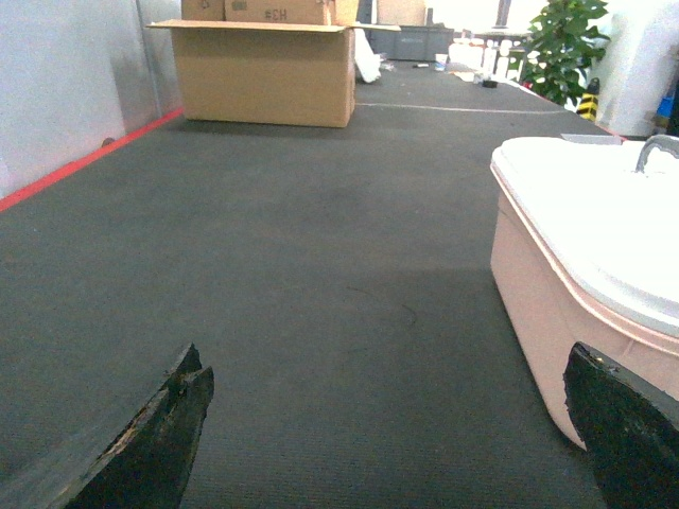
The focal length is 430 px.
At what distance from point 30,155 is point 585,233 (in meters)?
0.891

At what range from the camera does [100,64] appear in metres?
0.957

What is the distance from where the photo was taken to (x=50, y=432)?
33.0 centimetres

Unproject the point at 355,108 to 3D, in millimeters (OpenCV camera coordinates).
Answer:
(35, -510, 1403)

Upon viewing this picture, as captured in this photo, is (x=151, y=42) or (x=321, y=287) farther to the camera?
(x=151, y=42)

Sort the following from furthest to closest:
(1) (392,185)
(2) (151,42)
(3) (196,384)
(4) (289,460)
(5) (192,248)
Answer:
(2) (151,42) > (1) (392,185) > (5) (192,248) > (4) (289,460) > (3) (196,384)

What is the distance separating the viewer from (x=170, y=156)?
3.028 feet

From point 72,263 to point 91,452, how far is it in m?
0.565

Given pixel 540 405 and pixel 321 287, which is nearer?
pixel 540 405

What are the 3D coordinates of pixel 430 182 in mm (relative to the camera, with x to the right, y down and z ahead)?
(163, -156, 824)

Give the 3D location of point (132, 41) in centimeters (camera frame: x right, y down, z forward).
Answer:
(-54.1, -56.6, 108.6)

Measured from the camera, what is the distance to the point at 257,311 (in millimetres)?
466

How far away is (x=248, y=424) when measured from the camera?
0.340 meters

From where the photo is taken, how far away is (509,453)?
324mm

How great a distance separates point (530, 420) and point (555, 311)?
0.099 m

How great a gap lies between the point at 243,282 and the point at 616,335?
38.8 centimetres

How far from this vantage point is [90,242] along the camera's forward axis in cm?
59.0

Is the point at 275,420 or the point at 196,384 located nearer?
the point at 196,384

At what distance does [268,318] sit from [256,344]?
41 millimetres

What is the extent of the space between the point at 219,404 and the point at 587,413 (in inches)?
12.49

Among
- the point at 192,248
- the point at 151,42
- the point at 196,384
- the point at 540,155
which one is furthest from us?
the point at 151,42

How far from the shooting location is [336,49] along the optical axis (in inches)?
41.61

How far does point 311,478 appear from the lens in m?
0.305
